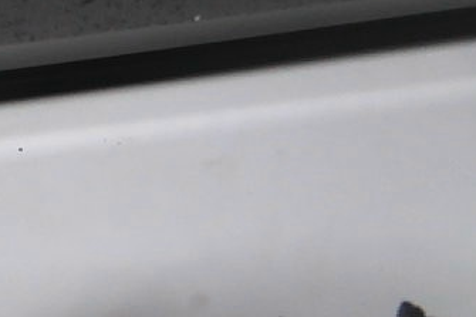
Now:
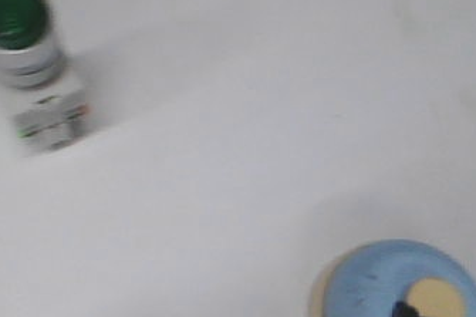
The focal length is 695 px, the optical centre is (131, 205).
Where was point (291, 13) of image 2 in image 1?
out of view
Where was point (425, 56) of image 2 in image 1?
out of view
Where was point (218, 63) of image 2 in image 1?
out of view
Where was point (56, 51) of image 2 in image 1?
out of view
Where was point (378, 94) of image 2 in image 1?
out of view
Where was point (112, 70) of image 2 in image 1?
out of view
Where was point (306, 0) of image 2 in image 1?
out of view
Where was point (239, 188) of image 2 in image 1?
out of view
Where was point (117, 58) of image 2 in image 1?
out of view
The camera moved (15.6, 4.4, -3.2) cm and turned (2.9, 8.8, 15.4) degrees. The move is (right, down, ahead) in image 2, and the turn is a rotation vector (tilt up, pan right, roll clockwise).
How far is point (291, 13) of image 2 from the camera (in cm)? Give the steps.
In image 1: out of view, so can't triangulate
Depth by eye ≈ 32.5 cm
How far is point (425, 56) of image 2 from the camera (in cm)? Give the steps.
In image 1: out of view, so can't triangulate
Depth by eye ≈ 32.1 cm
